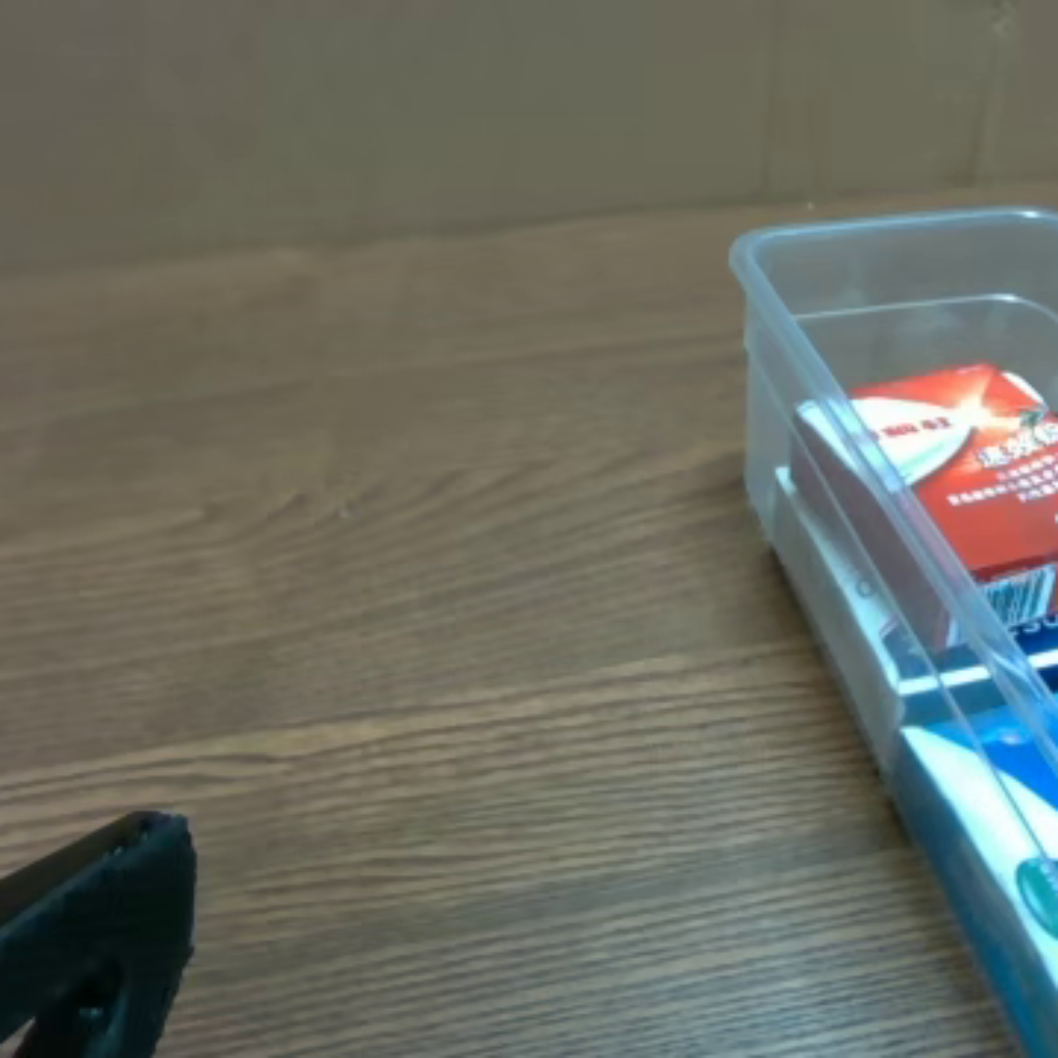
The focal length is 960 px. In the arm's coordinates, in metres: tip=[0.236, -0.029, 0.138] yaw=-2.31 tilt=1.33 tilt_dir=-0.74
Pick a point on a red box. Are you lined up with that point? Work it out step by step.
Red box: at (997, 486)
Going straight down, the gripper lands: below the image
Error right in the image ≈ 0.096 m
Error up in the image ≈ 0.159 m
Image right, in the arm's axes = (cos(yaw), sin(yaw)) = (cos(-2.31), sin(-2.31)) = (-0.674, -0.739)
Image up, in the arm's axes = (-sin(yaw), cos(yaw)) = (0.739, -0.674)
Move = error right × image right + error up × image up = 0.096 × (-0.674, -0.739) + 0.159 × (0.739, -0.674) = (0.053, -0.178) m
New position = tip + move = (0.236, -0.029) + (0.053, -0.178) = (0.289, -0.207) m
Length of the move = √(0.053² + (-0.178)²) = 0.186 m
Lined up (within 0.02 m)? 0.186 ≥ 0.02, so no
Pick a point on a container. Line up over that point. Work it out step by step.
Container: at (997, 248)
Going straight down, the gripper lands: below the image
Error right in the image ≈ 0.126 m
Error up in the image ≈ 0.284 m
Image right, in the arm's axes = (cos(yaw), sin(yaw)) = (cos(-2.31), sin(-2.31)) = (-0.674, -0.739)
Image up, in the arm's axes = (-sin(yaw), cos(yaw)) = (0.739, -0.674)
Move = error right × image right + error up × image up = 0.126 × (-0.674, -0.739) + 0.284 × (0.739, -0.674) = (0.125, -0.285) m
New position = tip + move = (0.236, -0.029) + (0.125, -0.285) = (0.361, -0.314) m
Length of the move = √(0.125² + (-0.285)²) = 0.311 m
Lined up before moving (within 0.02 m)? 0.311 ≥ 0.02, so no
